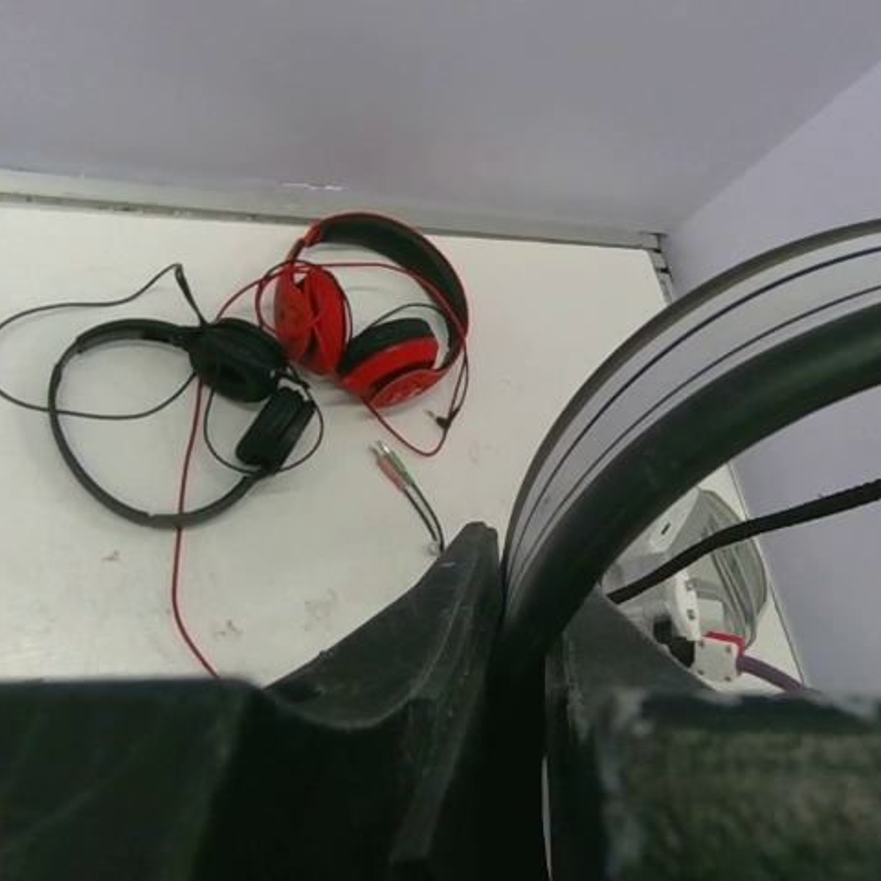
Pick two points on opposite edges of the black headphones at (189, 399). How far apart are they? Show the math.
Physical size ≈ 16.9 cm
Edge pixels: (69, 471), (280, 347)
Apparent size = √((280 − 69)² + (471 − 347)²) = 245 px
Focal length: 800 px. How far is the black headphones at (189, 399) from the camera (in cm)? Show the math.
Distance from the camera = focal length × physical size / apparent size = 800 × 16.9 / 245 = 55.2 cm
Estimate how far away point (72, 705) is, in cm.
3.4
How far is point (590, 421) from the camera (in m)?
0.10
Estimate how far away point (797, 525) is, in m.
0.95
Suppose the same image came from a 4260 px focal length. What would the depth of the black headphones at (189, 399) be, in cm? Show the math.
Distance from the camera = focal length × physical size / apparent size = 4260 × 16.9 / 245 = 293.9 cm
